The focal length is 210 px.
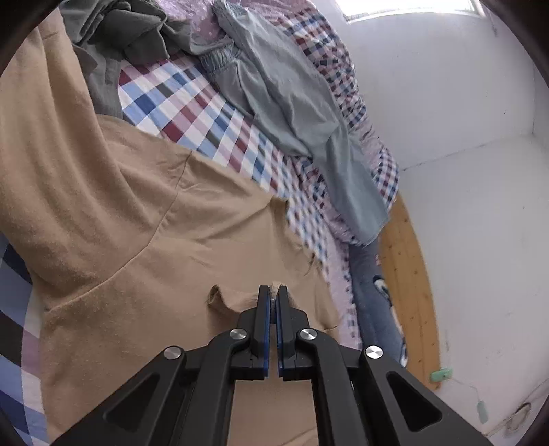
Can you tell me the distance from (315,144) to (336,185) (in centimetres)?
18.1

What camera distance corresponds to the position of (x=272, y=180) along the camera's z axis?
0.38 metres

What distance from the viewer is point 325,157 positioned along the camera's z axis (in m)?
0.63

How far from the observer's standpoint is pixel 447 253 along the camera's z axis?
0.92 metres

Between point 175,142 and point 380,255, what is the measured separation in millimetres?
1220

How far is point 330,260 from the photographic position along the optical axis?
2.027 feet

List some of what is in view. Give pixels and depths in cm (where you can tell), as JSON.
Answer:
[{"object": "checked bed cover", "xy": [301, 219], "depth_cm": 48.6}, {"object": "dark grey crumpled garment", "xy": [138, 31]}]

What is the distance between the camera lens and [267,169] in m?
0.37

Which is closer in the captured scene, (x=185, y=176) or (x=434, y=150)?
(x=185, y=176)

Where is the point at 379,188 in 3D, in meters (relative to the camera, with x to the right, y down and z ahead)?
(0.452, -0.208, 0.778)

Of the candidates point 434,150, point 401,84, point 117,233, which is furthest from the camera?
point 434,150

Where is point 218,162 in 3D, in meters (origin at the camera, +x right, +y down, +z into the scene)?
(-0.067, -0.097, 0.253)

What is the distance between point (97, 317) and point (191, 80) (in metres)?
0.34

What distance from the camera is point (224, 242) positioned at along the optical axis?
0.733 ft

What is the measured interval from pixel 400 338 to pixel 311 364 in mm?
845

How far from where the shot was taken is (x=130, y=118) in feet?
0.48

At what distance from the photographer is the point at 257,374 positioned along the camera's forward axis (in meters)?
0.07

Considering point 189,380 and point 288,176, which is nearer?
point 189,380
